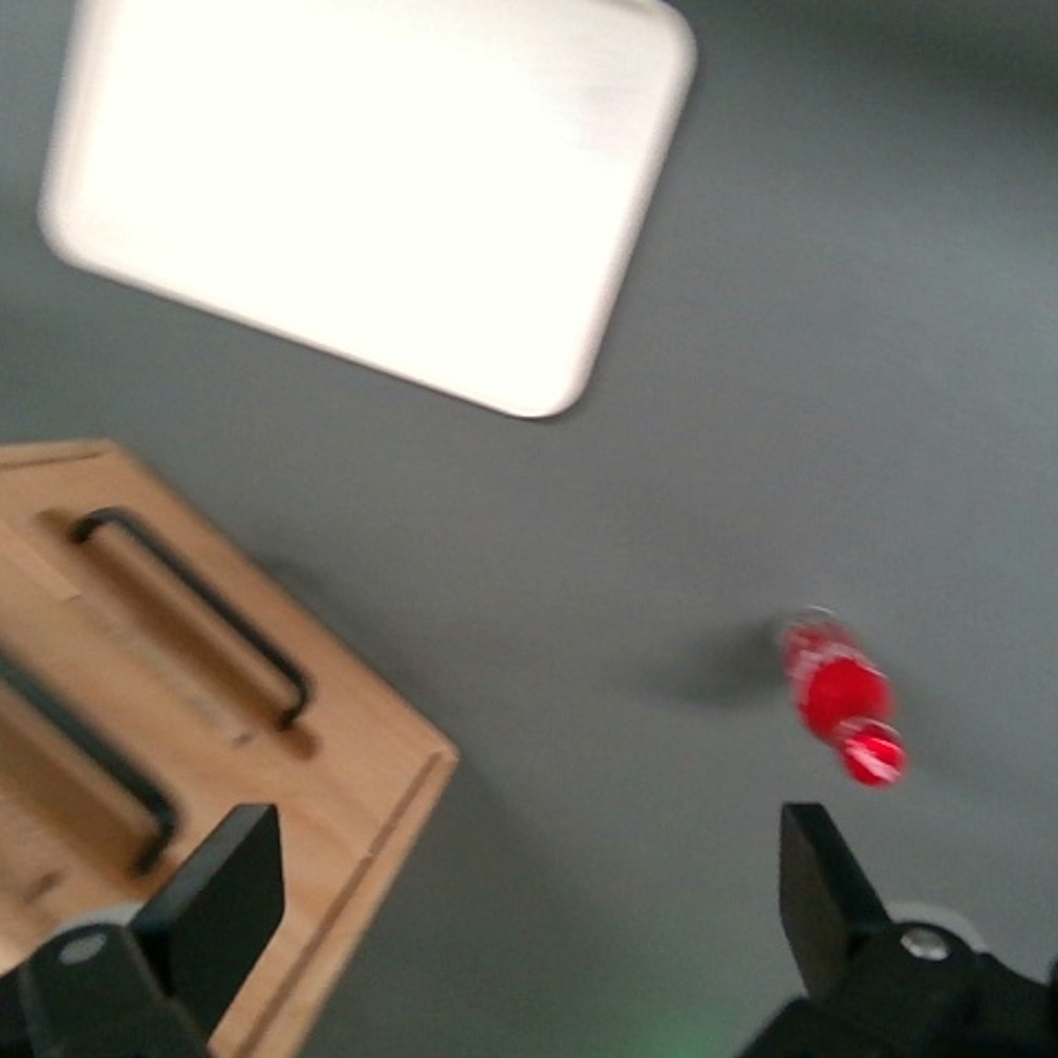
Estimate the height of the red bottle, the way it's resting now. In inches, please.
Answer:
It stands 7.3 inches high.
